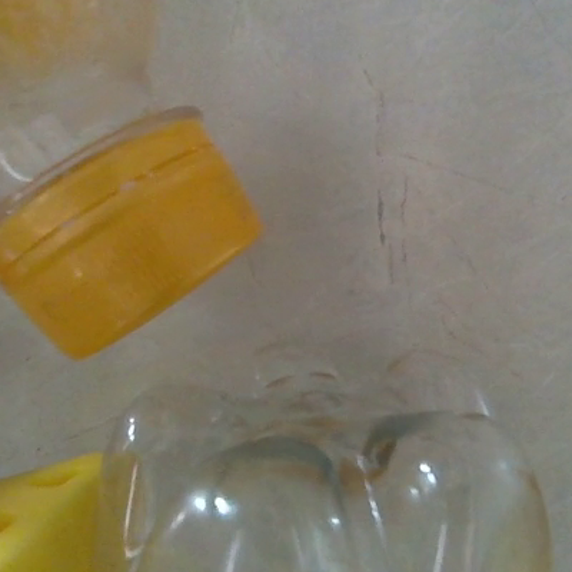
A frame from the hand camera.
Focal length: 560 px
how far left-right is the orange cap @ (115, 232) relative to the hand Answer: Left: 2.9 centimetres.
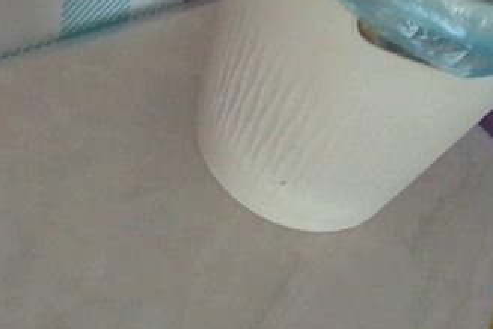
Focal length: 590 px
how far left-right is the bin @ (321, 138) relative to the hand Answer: Right: 8.5 centimetres.
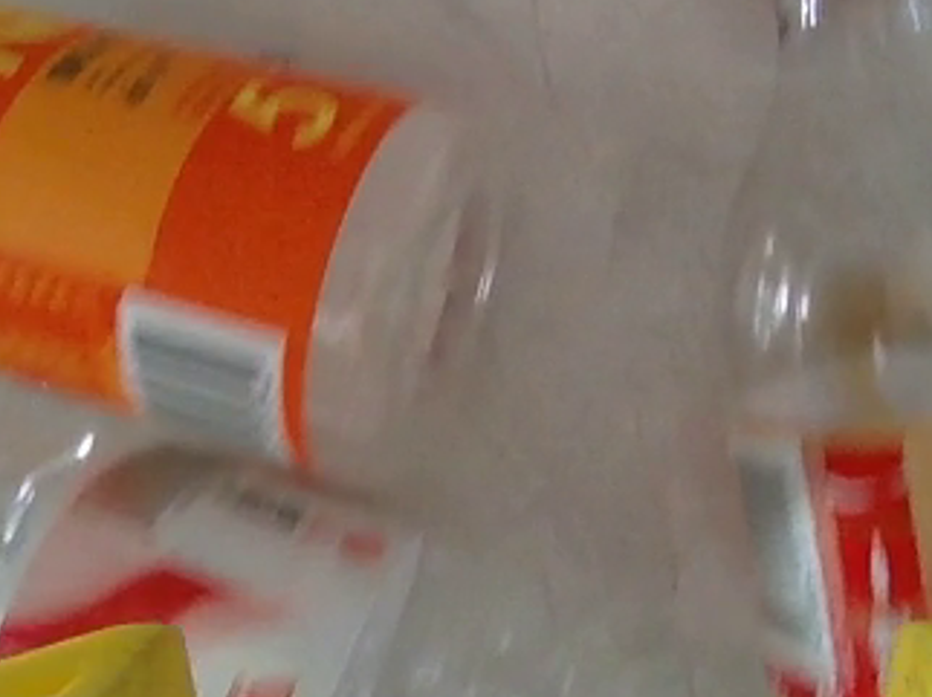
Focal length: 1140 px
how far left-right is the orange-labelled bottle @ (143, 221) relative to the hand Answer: Left: 5.1 centimetres.
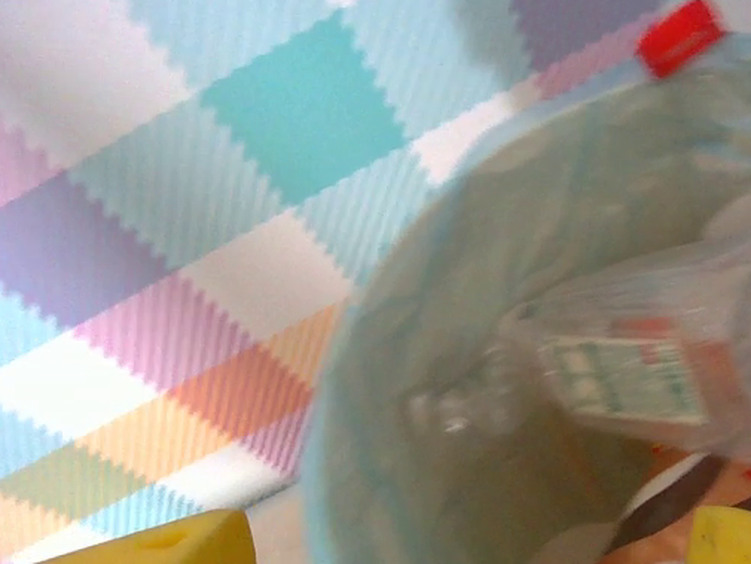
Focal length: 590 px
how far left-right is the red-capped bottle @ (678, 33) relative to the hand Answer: Right: 7.7 centimetres.
